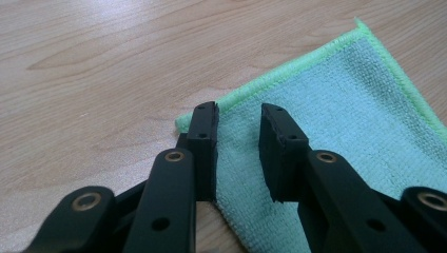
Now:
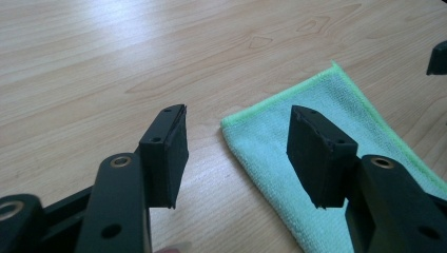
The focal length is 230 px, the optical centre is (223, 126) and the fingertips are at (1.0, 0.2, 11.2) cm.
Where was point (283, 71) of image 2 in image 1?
[280, 34]
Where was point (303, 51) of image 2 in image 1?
[309, 5]
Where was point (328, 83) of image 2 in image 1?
[350, 55]
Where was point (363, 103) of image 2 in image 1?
[402, 86]
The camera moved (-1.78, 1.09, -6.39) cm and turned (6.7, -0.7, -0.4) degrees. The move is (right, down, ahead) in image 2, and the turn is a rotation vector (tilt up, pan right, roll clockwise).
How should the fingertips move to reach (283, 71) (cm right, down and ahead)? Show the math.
In image 1: (280, 34)
Lens distortion: small
Corrected for the turn = (280, 34) rotated by (-6.7, 0.7, 0.4) degrees = (281, 64)
Parallax in y = 64 − 71 = -7 px, too small to triangulate
Depth by eye ≈ 22.0 cm
Right of the camera = (x − centre x) × depth ÷ focal length = (283 − 223) × 22.0 ÷ 230 = 5.7 cm
Down from the camera = (y − centre y) × depth ÷ focal length = (71 − 126) × 22.0 ÷ 230 = -5.3 cm
From the fingertips = (right, down, depth) − fingertips = (5.7, -5.3, 22.0) − (1.0, 0.2, 11.2) = (4.7, -5.5, 10.8) cm
Is that point where the fingertips would close? no
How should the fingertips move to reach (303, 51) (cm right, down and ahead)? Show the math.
In image 1: (309, 5)
Lens distortion: small
Corrected for the turn = (309, 5) rotated by (-6.7, 0.7, 0.4) degrees = (308, 38)
Parallax in y = 38 − 51 = -13 px
Pixels from centre = 38 − 126 = -88 px
Depth = (focal length × move down − pixels from centre × move ahead) ÷ parallax = (230 × 1.09 − (-88) × (-6.39)) ÷ (-13) = (250.7 − 562.32) ÷ (-13) = -311.62 ÷ (-13) = 24.0 cm
Right of the camera = (x − centre x) × depth ÷ focal length = (303 − 223) × 24.0 ÷ 230 = 8.3 cm
Down from the camera = (y − centre y) × depth ÷ focal length = (51 − 126) × 24.0 ÷ 230 = -7.8 cm
From the fingertips = (right, down, depth) − fingertips = (8.3, -7.8, 24.0) − (1.0, 0.2, 11.2) = (7.3, -8.0, 12.8) cm
Is that point where the fingertips would close? no
